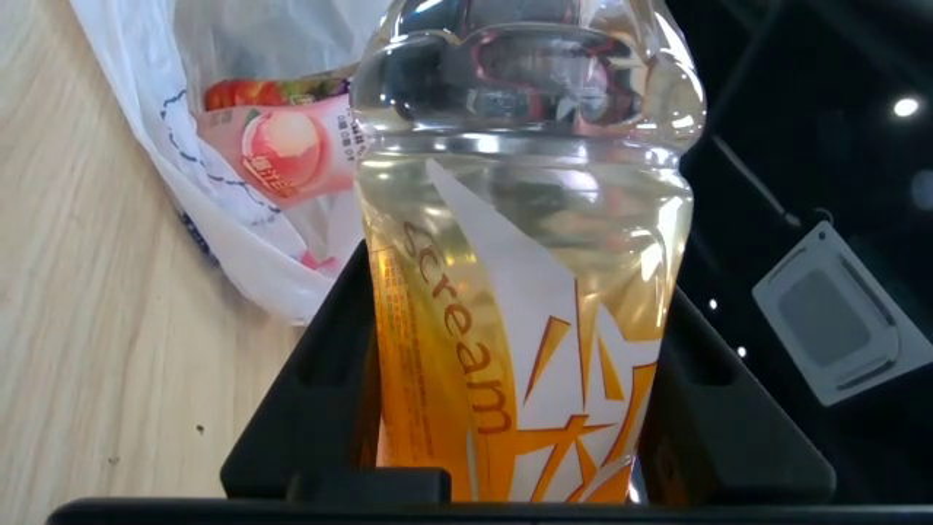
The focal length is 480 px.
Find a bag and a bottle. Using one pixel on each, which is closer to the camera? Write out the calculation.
Bag: pixel (172, 45), depth ≈ 27.9 cm
Bottle: pixel (529, 108), depth ≈ 7.7 cm
Compare the depths: 7.7 < 27.9
Answer: bottle
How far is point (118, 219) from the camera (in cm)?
21.2
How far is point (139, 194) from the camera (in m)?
0.233
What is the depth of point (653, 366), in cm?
8.5
